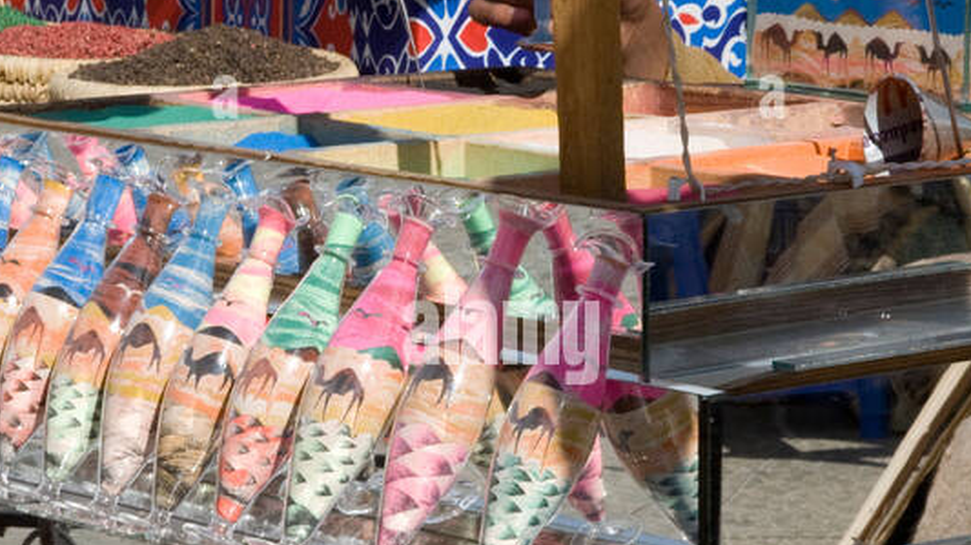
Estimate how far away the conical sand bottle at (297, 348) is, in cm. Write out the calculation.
Endpoints: (348, 207), (216, 520)
Physical span ≈ 21.9 cm
Span in pixels = √((348 − 216)² + (520 − 207)²) = 340 px
Focal length ≈ 2860 px
Depth = focal length × physical span / span in pixels = 2860 × 21.9 / 340 = 184.2 cm
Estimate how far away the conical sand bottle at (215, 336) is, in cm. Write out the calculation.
Endpoints: (285, 202), (155, 504)
Physical span ≈ 21.8 cm
Span in pixels = √((285 − 155)² + (504 − 202)²) = 329 px
Depth = focal length × physical span / span in pixels = 2860 × 21.8 / 329 = 189.5 cm
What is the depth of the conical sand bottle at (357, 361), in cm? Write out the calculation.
Endpoints: (426, 224), (286, 540)
Physical span ≈ 21.7 cm
Span in pixels = √((426 − 286)² + (540 − 224)²) = 346 px
Depth = focal length × physical span / span in pixels = 2860 × 21.7 / 346 = 179.4 cm
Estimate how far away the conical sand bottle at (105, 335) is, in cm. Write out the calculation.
Endpoints: (157, 192), (47, 480)
Physical span ≈ 21.5 cm
Span in pixels = √((157 − 47)² + (480 − 192)²) = 308 px
Depth = focal length × physical span / span in pixels = 2860 × 21.5 / 308 = 199.6 cm
